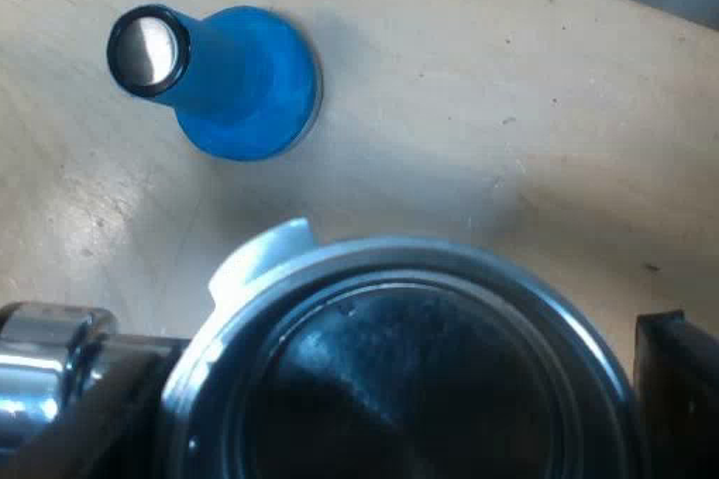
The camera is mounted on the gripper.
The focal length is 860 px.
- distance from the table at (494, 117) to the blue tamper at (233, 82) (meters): 0.08
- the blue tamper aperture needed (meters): 0.05
